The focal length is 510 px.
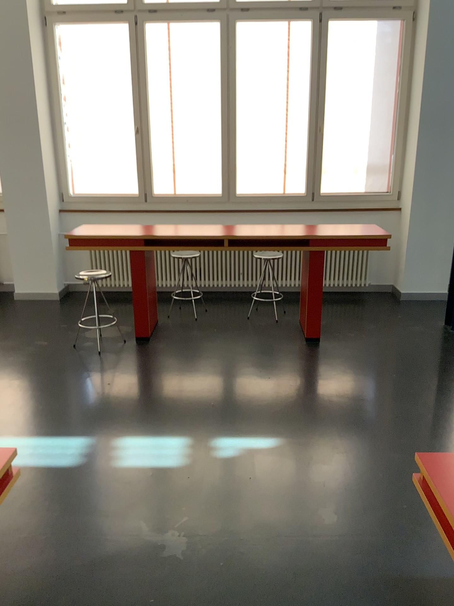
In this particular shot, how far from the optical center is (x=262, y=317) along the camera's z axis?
187 inches

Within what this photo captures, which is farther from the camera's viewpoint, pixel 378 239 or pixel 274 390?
pixel 378 239

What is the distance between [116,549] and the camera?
2039 millimetres

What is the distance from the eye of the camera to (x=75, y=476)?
8.16ft

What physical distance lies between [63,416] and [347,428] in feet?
5.49

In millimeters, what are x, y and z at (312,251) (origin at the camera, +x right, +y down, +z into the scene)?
(680, -358, 3992)

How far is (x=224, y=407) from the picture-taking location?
3145mm

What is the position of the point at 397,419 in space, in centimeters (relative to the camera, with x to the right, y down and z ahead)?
(101, 72, 298)

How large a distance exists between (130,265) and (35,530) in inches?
90.5

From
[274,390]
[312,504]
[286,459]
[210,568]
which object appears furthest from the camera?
[274,390]

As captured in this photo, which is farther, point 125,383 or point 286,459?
point 125,383

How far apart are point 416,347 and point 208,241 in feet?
6.14

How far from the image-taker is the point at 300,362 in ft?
12.4

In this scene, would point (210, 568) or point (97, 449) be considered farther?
point (97, 449)

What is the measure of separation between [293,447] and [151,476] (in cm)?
77

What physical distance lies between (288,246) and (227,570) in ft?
8.39

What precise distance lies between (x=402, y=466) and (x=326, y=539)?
2.23 ft

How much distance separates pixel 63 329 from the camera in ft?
14.8

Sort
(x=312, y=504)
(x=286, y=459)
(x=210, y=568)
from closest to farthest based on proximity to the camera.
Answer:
(x=210, y=568)
(x=312, y=504)
(x=286, y=459)

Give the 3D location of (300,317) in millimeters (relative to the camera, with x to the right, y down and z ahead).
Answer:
(606, 170, 4125)

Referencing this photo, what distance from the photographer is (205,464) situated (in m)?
2.58

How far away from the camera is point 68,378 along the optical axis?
352cm

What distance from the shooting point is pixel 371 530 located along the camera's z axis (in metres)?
2.13
